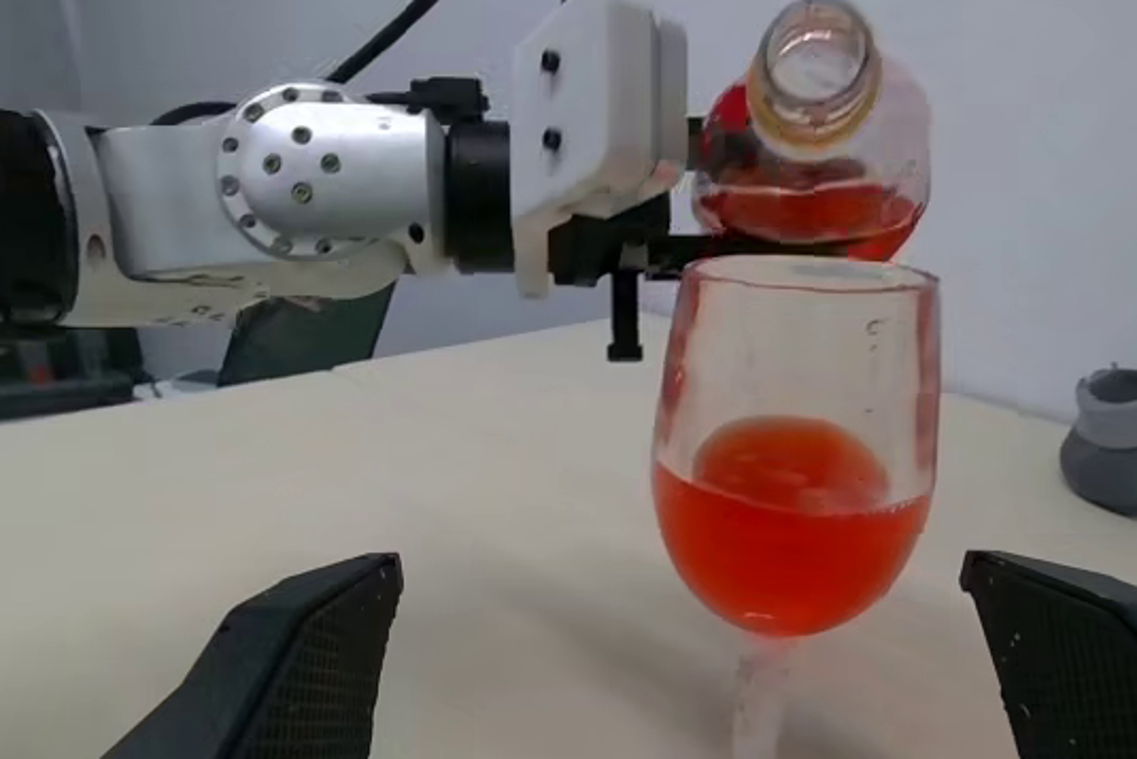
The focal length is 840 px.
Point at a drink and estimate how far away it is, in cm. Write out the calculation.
Location: (787, 536)
Edge pixels: (699, 451), (874, 600)
Apparent span = sqrt((874 - 699)**2 + (600 - 451)**2) = 230 px
Real span ~ 5.5 cm
Depth = focal length * real span / apparent span = 840 * 5.5 / 230 = 20.1 cm
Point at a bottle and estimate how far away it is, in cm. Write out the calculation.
Location: (815, 147)
Edge pixels: (717, 104), (926, 142)
Apparent span = sqrt((926 - 717)**2 + (142 - 104)**2) = 212 px
Real span ~ 5.9 cm
Depth = focal length * real span / apparent span = 840 * 5.9 / 212 = 23.4 cm
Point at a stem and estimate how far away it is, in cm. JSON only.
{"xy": [764, 670], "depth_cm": 22.6}
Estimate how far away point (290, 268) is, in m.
0.261
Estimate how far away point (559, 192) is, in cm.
21.5
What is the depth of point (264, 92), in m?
0.248
